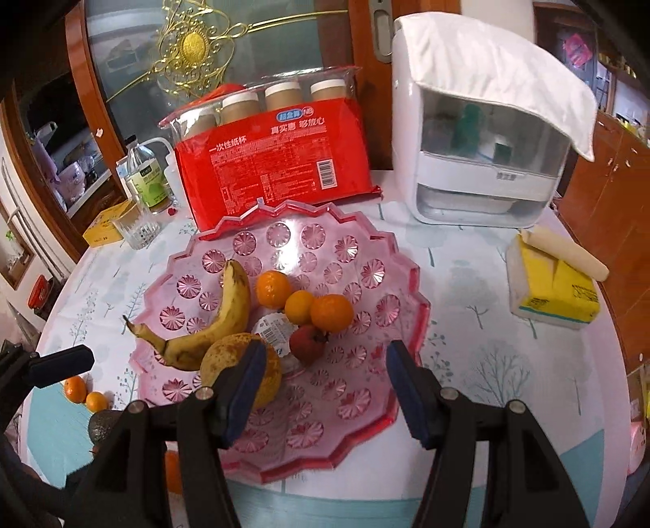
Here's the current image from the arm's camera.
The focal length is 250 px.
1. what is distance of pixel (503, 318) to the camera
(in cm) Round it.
23 cm.
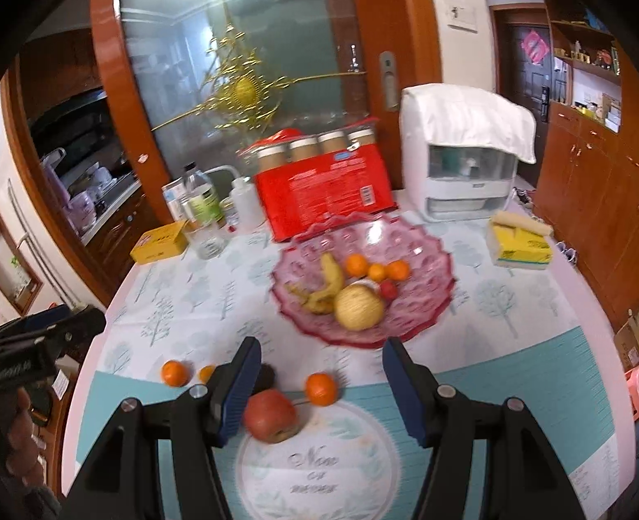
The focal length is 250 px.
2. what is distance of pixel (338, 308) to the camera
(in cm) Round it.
33 cm.
